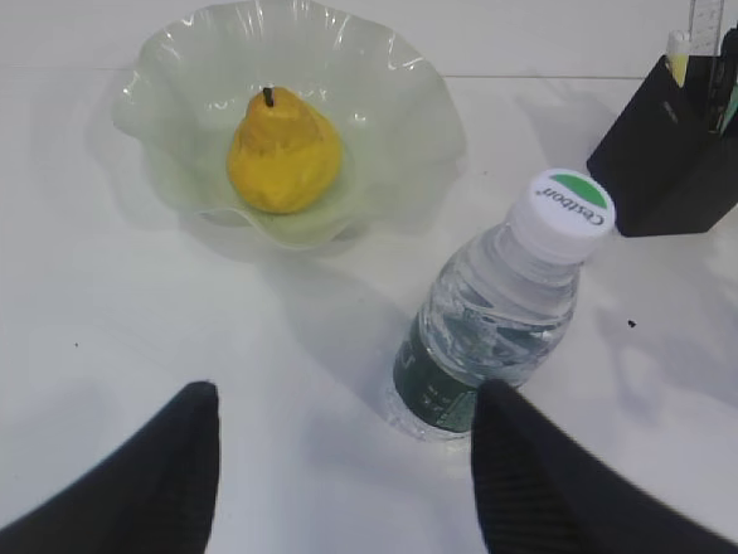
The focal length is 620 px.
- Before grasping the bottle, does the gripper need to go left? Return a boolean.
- False
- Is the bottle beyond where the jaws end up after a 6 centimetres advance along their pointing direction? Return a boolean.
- True
